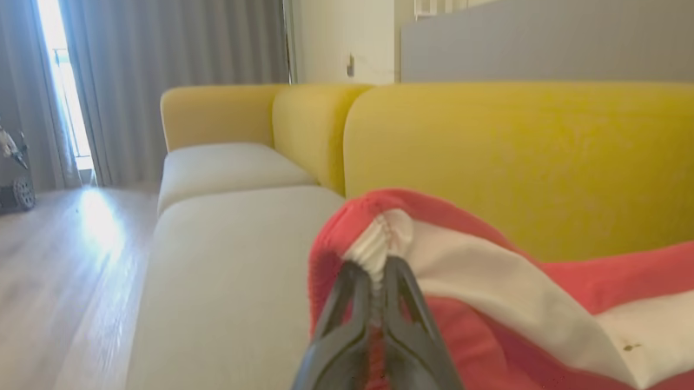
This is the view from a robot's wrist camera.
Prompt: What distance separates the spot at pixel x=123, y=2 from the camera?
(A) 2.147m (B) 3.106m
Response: B

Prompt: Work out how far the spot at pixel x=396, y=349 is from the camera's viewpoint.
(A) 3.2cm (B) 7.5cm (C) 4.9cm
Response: B

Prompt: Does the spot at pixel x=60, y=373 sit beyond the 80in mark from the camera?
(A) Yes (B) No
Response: B

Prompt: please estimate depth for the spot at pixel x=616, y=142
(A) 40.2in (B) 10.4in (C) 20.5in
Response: C

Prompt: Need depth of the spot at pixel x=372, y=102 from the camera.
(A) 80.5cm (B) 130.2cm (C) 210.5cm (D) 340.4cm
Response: B

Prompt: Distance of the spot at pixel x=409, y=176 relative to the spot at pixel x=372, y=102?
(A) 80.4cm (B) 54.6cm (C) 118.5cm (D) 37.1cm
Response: D

